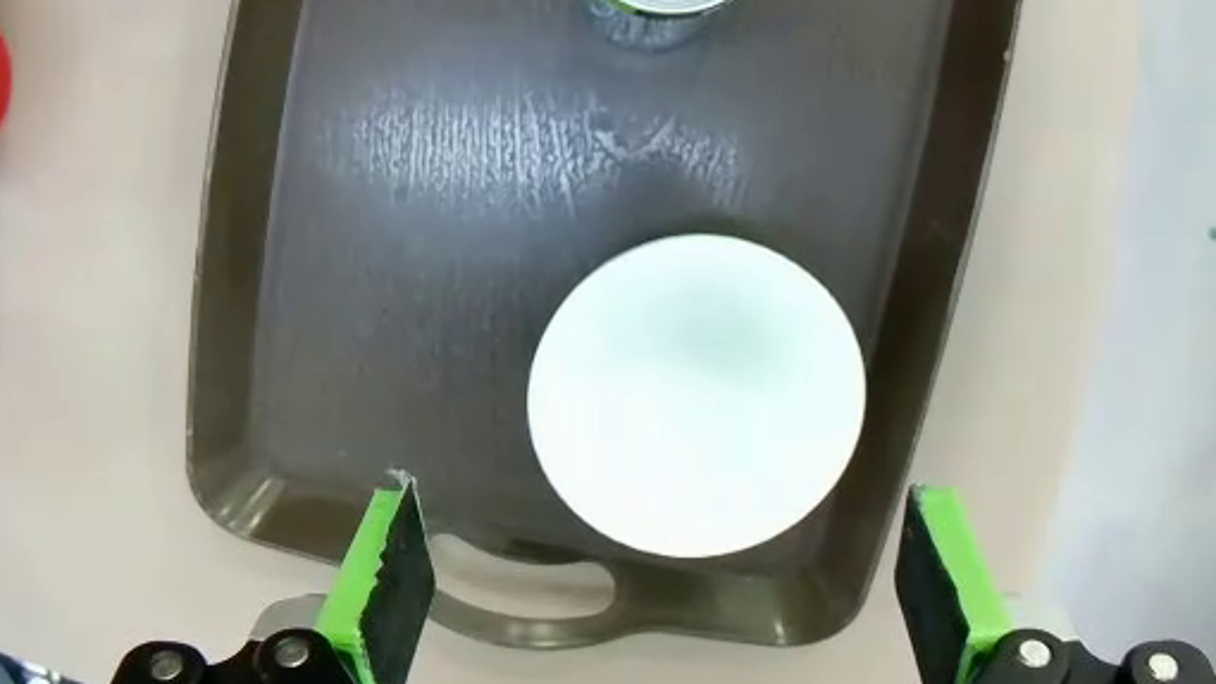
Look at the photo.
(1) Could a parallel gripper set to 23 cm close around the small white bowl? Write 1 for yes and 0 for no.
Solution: 1
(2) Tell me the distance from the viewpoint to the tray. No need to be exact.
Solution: 32 cm
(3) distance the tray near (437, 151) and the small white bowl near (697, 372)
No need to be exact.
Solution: 13 cm
